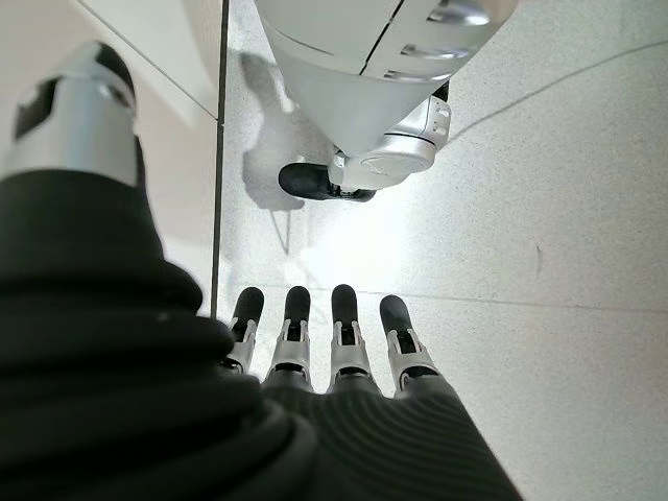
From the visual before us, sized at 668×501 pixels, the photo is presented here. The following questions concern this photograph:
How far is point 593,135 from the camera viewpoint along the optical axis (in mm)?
648

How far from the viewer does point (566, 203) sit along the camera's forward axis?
2.125 ft

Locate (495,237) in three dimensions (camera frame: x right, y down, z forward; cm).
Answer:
(35.1, 1.0, 64.1)

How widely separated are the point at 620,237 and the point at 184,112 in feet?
2.658

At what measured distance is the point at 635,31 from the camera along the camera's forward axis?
0.646m

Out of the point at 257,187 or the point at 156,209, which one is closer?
the point at 156,209

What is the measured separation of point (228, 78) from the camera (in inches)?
24.31

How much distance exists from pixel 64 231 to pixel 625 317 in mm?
904

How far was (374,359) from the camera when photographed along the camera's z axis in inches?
25.37

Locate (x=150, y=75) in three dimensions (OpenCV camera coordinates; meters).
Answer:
(-0.171, -0.166, 0.357)

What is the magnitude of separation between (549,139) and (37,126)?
782 mm

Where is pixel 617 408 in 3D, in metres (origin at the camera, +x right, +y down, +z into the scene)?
(0.599, 0.347, 0.666)

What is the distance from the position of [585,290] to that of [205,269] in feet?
2.331

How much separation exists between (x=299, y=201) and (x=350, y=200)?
0.099m

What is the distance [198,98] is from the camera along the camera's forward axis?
474 millimetres

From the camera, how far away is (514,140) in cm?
63.9

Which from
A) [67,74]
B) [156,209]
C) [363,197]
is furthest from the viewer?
[363,197]

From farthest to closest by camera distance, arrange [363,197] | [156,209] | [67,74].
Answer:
[363,197] > [156,209] > [67,74]

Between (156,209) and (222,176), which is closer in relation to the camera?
(156,209)

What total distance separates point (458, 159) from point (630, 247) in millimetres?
379

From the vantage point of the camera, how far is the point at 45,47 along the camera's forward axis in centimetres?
23.3

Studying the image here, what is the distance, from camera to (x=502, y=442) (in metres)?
0.653

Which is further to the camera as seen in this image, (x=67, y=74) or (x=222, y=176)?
(x=222, y=176)
